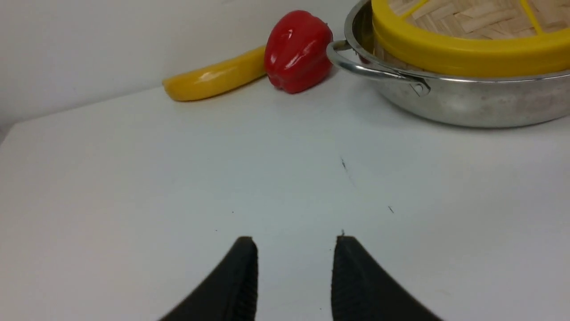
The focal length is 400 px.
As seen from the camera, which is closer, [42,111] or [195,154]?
[195,154]

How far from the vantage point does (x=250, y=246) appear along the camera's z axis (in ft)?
0.352

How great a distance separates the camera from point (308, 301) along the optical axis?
0.264m

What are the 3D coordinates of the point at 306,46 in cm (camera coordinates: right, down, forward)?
(2.2, -13.2, 44.5)

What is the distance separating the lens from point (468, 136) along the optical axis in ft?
1.187

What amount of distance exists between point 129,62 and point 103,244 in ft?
0.936

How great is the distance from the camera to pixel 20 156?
1.546 ft

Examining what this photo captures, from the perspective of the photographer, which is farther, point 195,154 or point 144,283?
point 195,154

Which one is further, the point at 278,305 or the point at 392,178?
the point at 392,178

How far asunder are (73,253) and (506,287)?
320 mm

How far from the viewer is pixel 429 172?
0.336 m

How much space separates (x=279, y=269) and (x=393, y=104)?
0.742ft

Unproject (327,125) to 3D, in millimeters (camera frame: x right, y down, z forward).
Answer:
(41, -41, 412)

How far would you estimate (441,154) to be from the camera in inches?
13.77

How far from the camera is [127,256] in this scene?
1.043 feet

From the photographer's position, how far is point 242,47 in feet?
1.806

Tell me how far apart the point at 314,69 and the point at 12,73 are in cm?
37.5

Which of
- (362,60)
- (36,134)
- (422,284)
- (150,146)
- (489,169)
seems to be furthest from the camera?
(36,134)

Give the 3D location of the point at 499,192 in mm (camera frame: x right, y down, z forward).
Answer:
(162, 21, 308)

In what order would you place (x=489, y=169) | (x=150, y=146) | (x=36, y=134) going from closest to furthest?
(x=489, y=169) < (x=150, y=146) < (x=36, y=134)

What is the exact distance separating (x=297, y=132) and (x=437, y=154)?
0.137 meters

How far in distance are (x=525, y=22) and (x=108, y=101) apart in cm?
48.4

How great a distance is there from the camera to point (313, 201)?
13.07 inches
